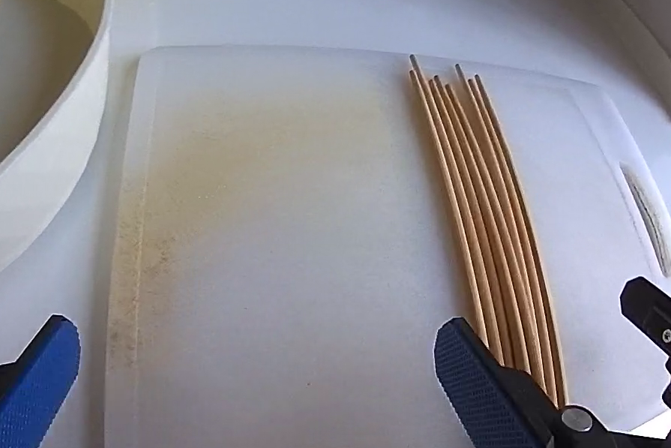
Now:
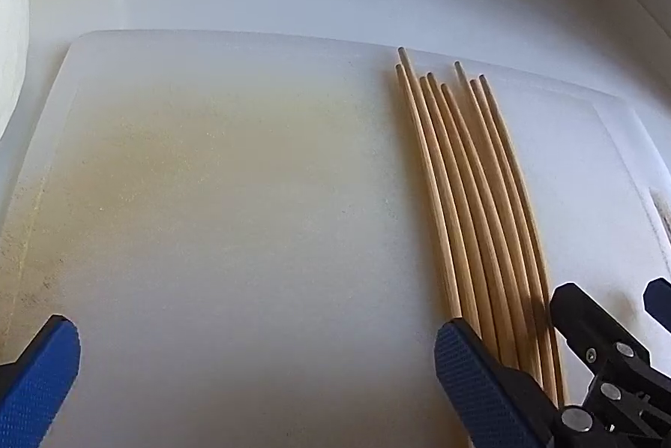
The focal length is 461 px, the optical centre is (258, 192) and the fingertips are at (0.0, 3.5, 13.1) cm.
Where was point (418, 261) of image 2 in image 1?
[437, 251]
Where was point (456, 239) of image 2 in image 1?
[469, 225]
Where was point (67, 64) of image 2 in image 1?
[140, 78]
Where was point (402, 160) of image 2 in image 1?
[420, 156]
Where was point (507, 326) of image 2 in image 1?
[513, 307]
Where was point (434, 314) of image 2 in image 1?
[453, 300]
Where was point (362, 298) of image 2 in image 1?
[391, 288]
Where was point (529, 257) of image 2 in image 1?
[524, 238]
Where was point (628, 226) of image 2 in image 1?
[602, 194]
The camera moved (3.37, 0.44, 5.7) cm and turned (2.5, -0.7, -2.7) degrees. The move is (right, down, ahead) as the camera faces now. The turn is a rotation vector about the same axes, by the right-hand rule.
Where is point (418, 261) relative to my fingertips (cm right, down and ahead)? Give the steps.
Same point in image 1: (437, 251)
Lens distortion: too large to triangulate
Depth ~ 17.2 cm
Right of the camera ~ 6.3 cm
Down from the camera ~ 2.7 cm
Offset = (right, down, depth) - fingertips = (6.3, 2.7, 17.2) - (0.0, 3.5, 13.1) = (6.3, -0.8, 4.1) cm
If I closed now, would that point be between the fingertips? no
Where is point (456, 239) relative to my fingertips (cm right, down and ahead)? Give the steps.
Same point in image 1: (469, 225)
Lens distortion: too large to triangulate
Depth ~ 17.2 cm
Right of the camera ~ 8.0 cm
Down from the camera ~ 1.9 cm
Offset = (right, down, depth) - fingertips = (8.0, 1.9, 17.2) - (0.0, 3.5, 13.1) = (8.0, -1.6, 4.1) cm
If I closed now, would that point be between the fingertips? no
